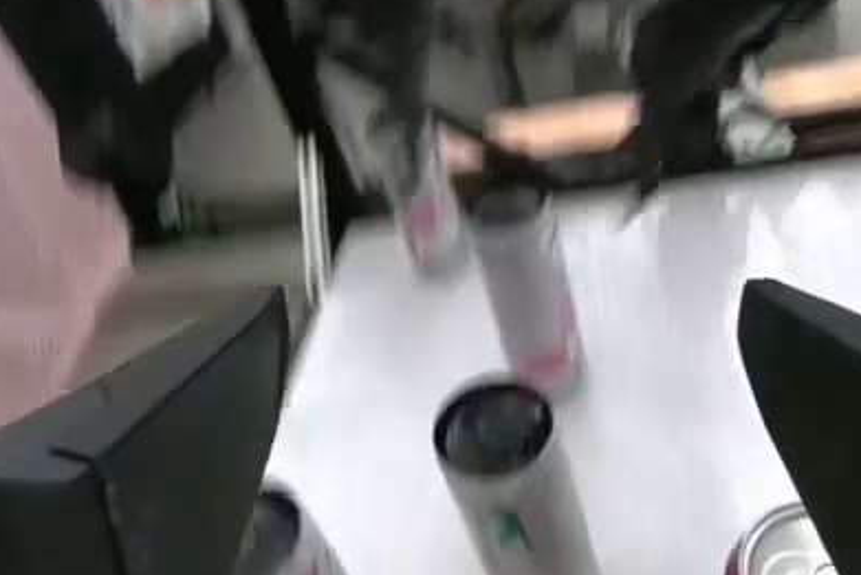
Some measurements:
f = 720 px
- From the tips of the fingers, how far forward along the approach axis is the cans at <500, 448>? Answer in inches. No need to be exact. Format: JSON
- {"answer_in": 6}
